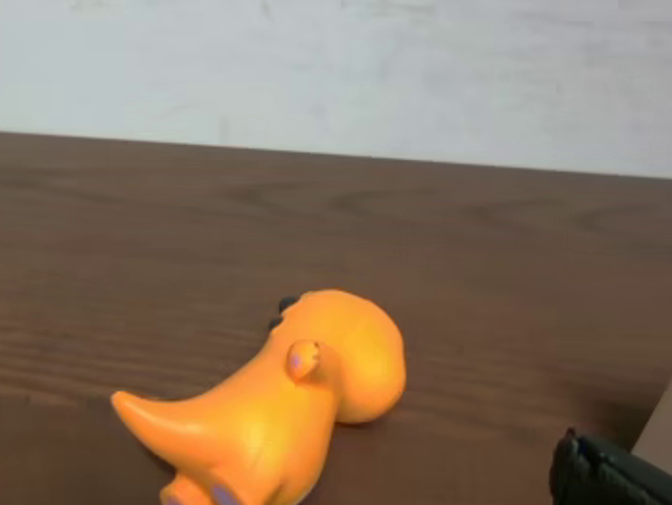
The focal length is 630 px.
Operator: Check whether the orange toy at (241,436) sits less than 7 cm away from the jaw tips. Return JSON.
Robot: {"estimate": false}
